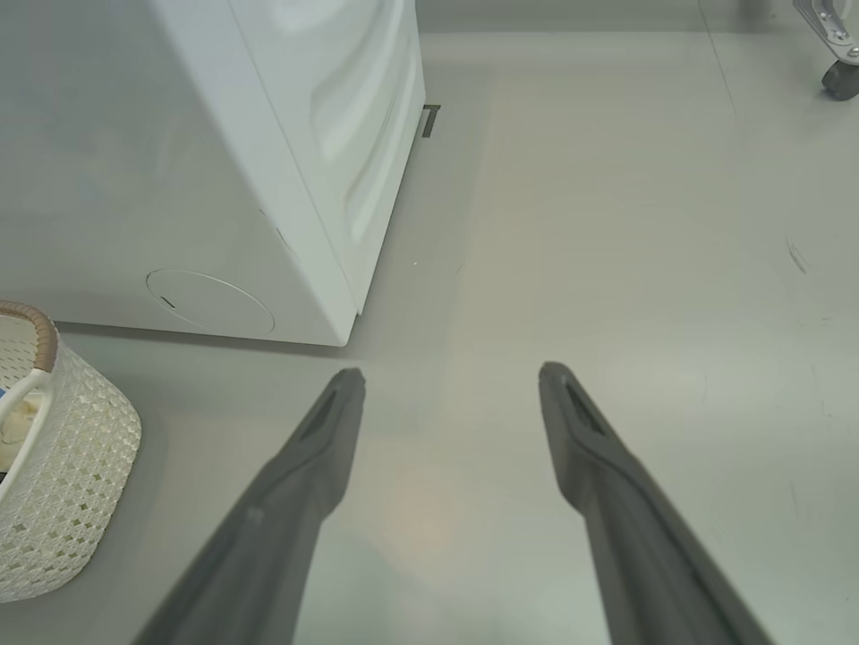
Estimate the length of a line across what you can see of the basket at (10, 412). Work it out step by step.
Real size ≈ 21.4 cm
Endpoints: (10, 302), (10, 600)
Size in pixels = 600 - 302 = 298 px
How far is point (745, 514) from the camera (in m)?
0.342
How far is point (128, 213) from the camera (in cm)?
28.9
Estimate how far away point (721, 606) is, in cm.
5.8
